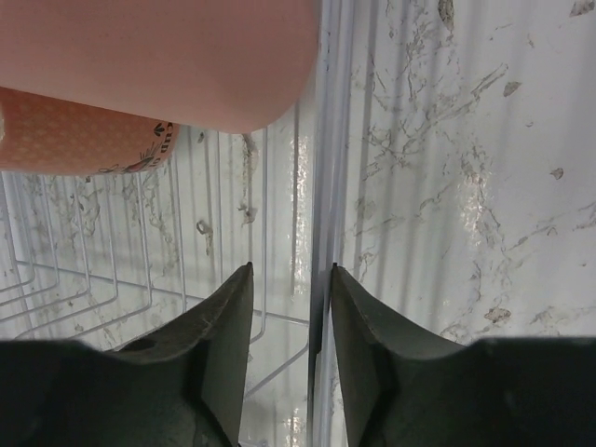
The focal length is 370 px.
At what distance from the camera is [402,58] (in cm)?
18.5

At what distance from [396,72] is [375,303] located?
0.14 m

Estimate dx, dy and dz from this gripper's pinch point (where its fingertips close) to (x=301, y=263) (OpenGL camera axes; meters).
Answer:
(0.005, -0.004, -0.087)

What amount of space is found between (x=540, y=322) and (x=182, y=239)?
9.04 inches

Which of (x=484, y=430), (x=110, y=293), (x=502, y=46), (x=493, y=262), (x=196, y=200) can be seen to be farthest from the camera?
(x=110, y=293)

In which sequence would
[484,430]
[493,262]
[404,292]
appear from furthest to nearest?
[404,292] → [493,262] → [484,430]

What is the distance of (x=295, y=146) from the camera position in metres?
0.22

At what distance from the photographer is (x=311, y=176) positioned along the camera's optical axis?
0.714ft

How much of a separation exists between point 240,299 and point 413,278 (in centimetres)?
13.4

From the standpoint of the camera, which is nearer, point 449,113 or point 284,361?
point 449,113

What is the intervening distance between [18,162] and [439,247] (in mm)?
205

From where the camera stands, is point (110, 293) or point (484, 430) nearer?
point (484, 430)

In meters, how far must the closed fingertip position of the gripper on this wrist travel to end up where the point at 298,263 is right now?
0.09

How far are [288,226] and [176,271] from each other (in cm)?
10.0

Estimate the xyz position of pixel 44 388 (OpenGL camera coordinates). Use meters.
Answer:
(-0.022, -0.015, -0.032)

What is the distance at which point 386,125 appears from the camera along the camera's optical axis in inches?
7.74

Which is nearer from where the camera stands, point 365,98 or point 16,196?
point 365,98

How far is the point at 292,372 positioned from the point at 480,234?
15.9 centimetres

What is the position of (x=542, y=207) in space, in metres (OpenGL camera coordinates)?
(0.125, 0.009, -0.183)

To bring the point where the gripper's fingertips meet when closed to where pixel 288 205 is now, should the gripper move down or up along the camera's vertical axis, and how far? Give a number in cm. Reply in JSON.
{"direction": "up", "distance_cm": 3.3}

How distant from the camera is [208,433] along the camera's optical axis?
0.243ft

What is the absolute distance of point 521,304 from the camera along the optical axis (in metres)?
0.20

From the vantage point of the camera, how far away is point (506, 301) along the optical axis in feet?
0.66

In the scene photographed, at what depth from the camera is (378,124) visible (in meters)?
0.20

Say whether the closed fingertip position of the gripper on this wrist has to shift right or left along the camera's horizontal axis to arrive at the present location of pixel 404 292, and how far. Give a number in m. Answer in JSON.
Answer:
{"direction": "right", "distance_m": 0.067}

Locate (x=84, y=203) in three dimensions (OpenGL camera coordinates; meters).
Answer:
(-0.167, 0.016, -0.285)

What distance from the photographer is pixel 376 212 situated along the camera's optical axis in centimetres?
21.1
